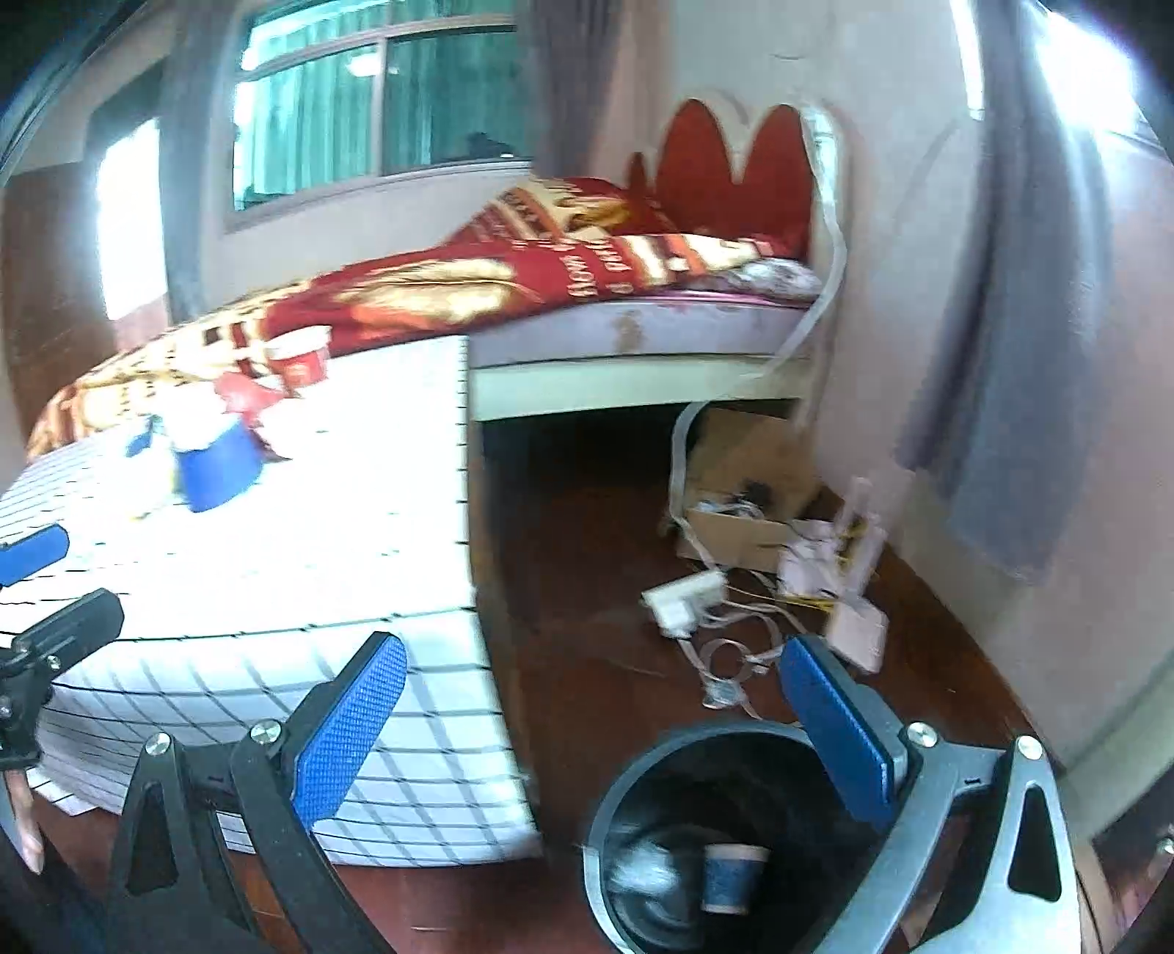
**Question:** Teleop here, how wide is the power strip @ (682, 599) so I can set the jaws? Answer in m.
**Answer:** The width of the power strip @ (682, 599) is 0.088 m.

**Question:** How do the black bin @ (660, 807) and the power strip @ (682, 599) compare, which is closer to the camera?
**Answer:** When the black bin @ (660, 807) and the power strip @ (682, 599) are compared by distance to the camera, the closer is the black bin.

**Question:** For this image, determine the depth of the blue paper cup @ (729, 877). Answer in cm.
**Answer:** The camera is separated from the blue paper cup @ (729, 877) by 34.6 cm.

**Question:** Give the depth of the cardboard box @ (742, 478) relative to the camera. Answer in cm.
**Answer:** Looking through the camera, the cardboard box @ (742, 478) is about 98.9 cm away.

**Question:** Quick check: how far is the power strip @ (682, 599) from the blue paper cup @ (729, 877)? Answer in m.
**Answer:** The distance of the power strip @ (682, 599) from the blue paper cup @ (729, 877) is about 0.444 m.

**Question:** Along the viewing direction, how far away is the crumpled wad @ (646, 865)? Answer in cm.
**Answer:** The crumpled wad @ (646, 865) is at a depth of 37.0 cm.

